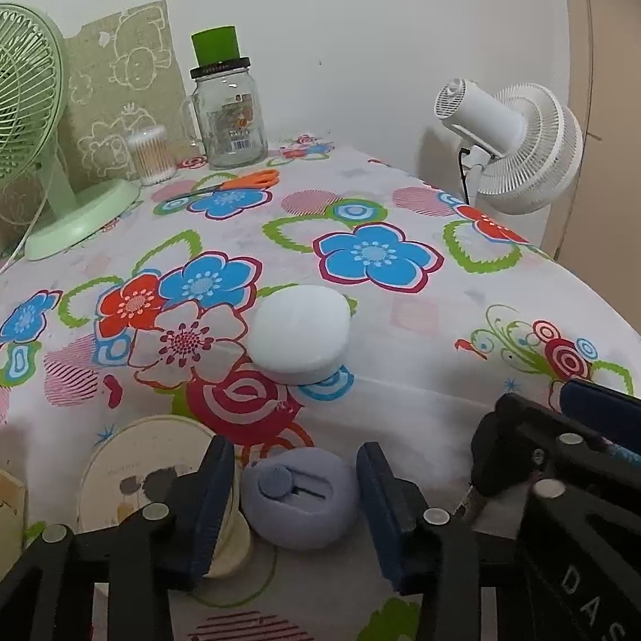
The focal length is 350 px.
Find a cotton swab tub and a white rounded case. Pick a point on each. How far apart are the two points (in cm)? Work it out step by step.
Cotton swab tub: at (149, 155), depth ~ 37.6 cm
White rounded case: at (301, 334), depth ~ 15.3 cm
Gap across the image ~ 32.1 cm
Depth gap = 37.6 - 15.3 = 22.3 cm
Distance = sqrt(gap across the image**2 + depth gap**2) = sqrt(32.1**2 + 22.3**2) = 39.1 cm
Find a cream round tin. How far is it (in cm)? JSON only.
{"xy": [145, 481], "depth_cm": 12.2}
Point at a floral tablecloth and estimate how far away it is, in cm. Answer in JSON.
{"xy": [431, 325], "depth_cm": 16.9}
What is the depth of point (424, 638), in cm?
4.4
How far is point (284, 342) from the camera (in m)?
0.152
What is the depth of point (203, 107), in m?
0.325
